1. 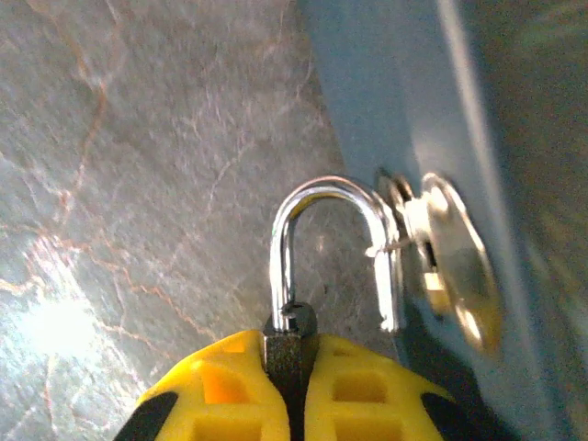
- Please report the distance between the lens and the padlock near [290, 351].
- About 7.3cm from the camera.
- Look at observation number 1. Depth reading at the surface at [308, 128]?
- Depth: 11.4cm.
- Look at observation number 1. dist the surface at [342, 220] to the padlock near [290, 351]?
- Looks like 5.1cm.
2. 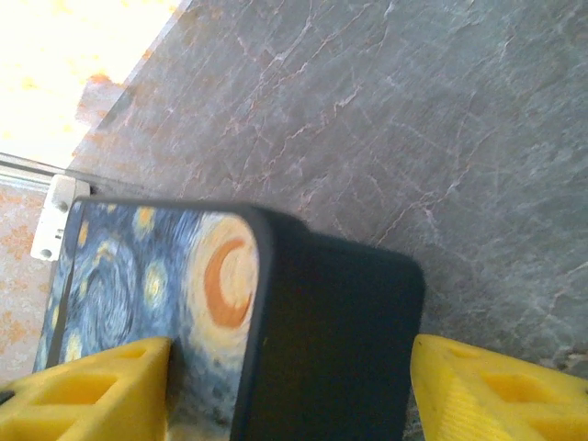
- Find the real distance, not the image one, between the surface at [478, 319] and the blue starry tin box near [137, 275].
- They're about 10.4cm apart.
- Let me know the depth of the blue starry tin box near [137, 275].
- Roughly 10.4cm from the viewpoint.
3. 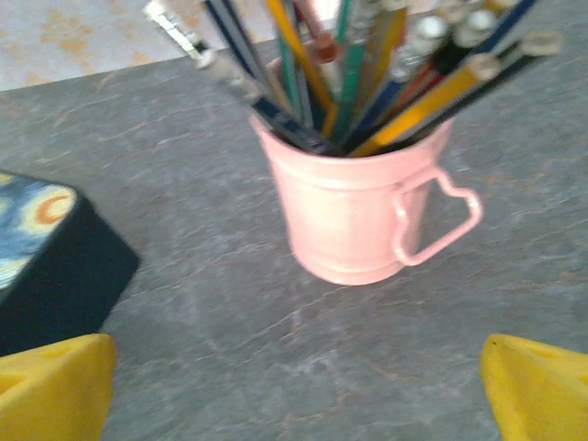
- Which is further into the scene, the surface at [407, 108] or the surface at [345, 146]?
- Looks like the surface at [345, 146].
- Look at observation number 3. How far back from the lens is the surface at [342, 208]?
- I'd say 16.6cm.
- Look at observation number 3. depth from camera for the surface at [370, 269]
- Maybe 21.5cm.
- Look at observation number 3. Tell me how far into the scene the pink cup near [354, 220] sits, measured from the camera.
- 17.3cm, roughly.
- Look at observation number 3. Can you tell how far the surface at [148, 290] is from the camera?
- Depth: 24.7cm.
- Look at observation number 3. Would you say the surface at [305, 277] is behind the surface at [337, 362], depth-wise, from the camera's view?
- Yes.
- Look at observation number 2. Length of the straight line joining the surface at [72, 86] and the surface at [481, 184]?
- Straight line: 51.4cm.
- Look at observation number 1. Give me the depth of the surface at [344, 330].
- I'd estimate 11.4cm.
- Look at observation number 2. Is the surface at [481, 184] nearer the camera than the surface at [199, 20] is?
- Yes.
